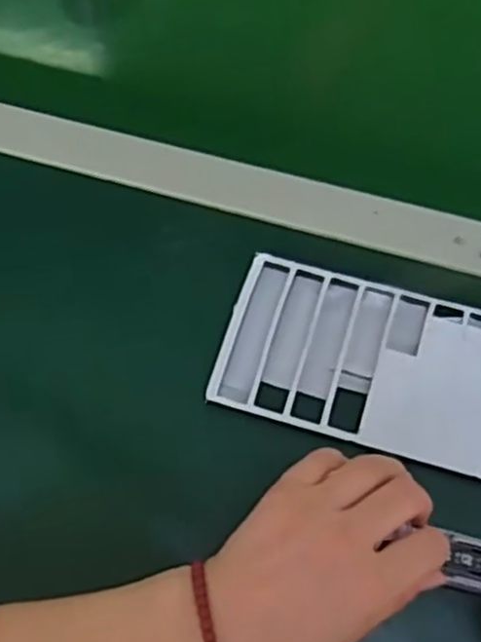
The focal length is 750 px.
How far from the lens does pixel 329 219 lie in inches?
20.92

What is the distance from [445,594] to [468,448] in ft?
0.287

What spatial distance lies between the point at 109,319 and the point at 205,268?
2.98 inches

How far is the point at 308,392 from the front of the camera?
18.72 inches

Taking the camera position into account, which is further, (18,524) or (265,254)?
(265,254)

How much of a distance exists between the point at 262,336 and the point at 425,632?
0.200 meters

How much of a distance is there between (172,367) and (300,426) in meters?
0.088

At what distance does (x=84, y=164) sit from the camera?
54.1 cm

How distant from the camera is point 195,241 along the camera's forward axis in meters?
0.518

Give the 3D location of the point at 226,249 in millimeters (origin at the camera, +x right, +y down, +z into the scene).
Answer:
(-10, -49, 515)

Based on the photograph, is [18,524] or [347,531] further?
[18,524]

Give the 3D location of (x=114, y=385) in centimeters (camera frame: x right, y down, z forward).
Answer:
(-7.9, 4.0, 46.0)

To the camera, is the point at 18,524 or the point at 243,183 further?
the point at 243,183

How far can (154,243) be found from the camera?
51.3 cm

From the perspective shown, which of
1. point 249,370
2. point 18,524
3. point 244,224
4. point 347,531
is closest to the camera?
point 347,531

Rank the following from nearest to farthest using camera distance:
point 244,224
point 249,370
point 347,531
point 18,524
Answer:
1. point 347,531
2. point 18,524
3. point 249,370
4. point 244,224

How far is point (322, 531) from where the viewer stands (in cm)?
36.3

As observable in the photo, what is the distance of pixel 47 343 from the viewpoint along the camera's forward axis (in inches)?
18.17

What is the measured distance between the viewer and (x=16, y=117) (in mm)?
556

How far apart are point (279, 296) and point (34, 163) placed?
0.683ft

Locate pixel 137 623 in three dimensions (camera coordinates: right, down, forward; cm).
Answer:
(-5.1, 15.0, 36.8)

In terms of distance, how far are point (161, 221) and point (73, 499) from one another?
200mm

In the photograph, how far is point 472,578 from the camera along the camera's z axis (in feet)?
1.344
